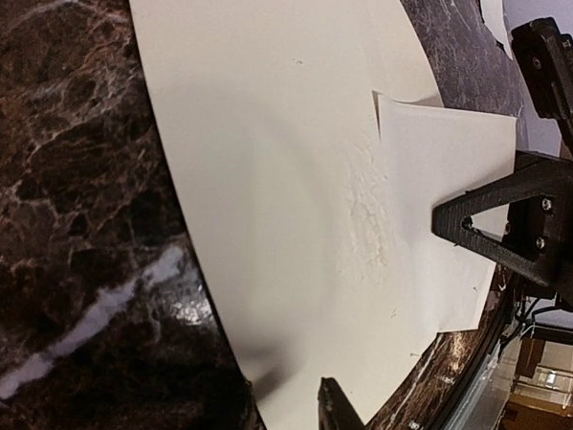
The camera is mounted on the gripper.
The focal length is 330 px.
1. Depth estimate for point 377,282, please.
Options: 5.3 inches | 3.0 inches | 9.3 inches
5.3 inches
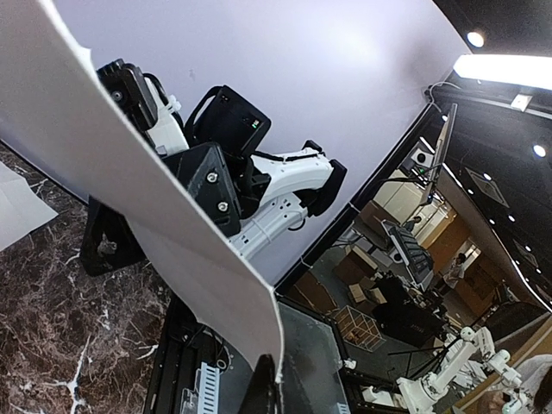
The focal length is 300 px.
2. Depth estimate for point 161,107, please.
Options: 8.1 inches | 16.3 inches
8.1 inches
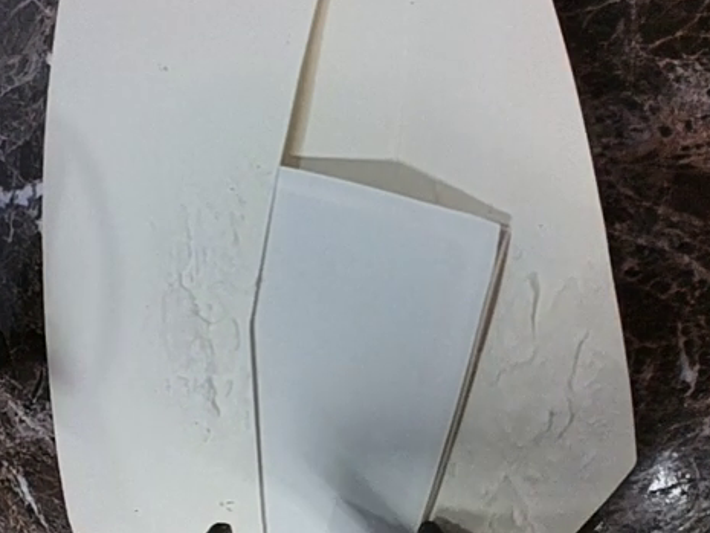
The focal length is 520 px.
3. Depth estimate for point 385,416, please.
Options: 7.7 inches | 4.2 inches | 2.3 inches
4.2 inches
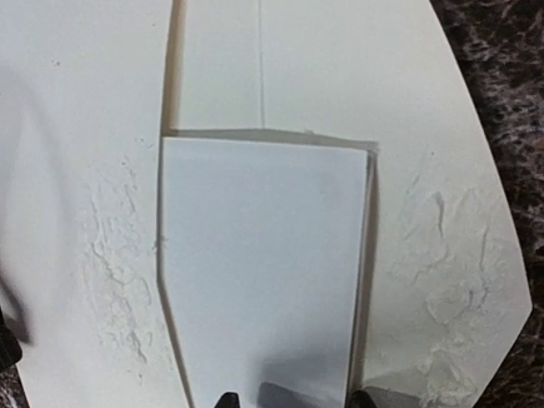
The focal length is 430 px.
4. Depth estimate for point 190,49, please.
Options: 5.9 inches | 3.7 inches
3.7 inches
